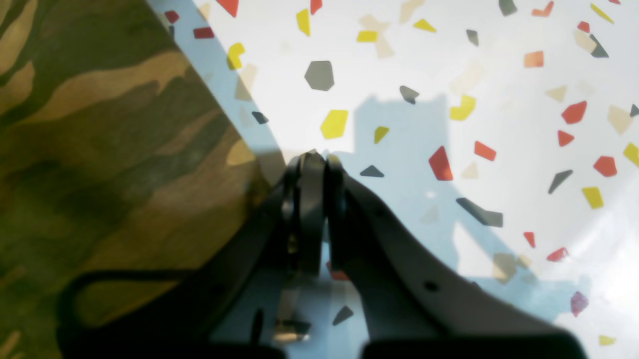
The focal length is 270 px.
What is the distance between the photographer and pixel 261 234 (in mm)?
75

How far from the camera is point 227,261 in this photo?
2.58 inches

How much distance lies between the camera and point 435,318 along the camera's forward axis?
0.050m

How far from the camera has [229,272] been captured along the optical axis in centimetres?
6.2

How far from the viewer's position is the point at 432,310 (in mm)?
52

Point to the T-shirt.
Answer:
[101,150]

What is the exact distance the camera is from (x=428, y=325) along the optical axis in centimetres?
5.1
